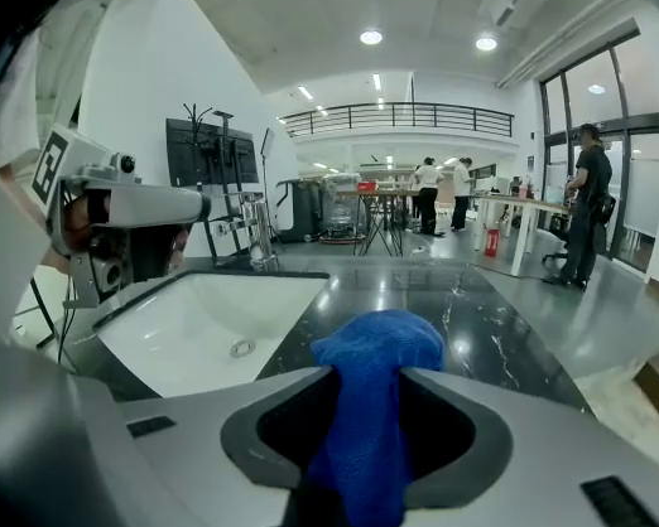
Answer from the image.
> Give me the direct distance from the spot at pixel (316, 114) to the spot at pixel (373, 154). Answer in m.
About 2.26 m.
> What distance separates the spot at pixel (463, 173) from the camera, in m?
Estimated at 3.05 m.
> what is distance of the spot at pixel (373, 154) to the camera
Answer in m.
5.84 m from the camera.
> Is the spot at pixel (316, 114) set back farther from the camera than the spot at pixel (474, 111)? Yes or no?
Yes.
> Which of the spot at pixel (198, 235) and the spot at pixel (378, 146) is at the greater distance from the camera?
The spot at pixel (378, 146) sits farther back.
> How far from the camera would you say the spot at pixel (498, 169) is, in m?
The camera is 4.64 m from the spot at pixel (498, 169).
